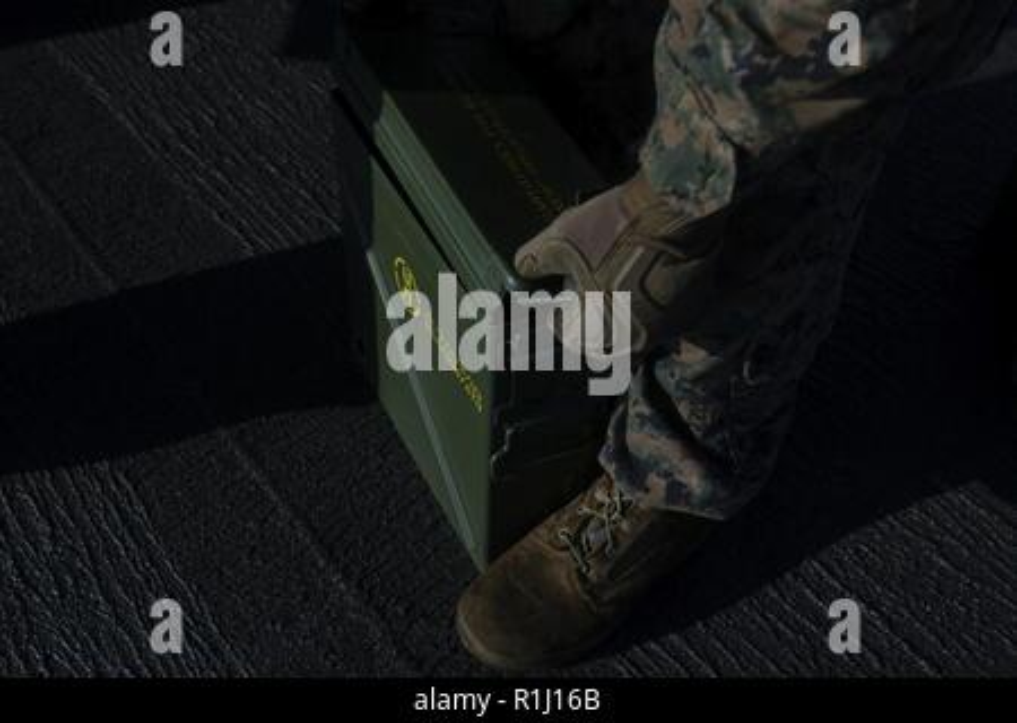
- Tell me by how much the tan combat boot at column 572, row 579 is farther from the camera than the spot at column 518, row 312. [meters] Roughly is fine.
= 0.3
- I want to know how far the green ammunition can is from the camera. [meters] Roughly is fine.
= 1.6
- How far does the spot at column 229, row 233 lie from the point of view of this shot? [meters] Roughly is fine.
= 2.2
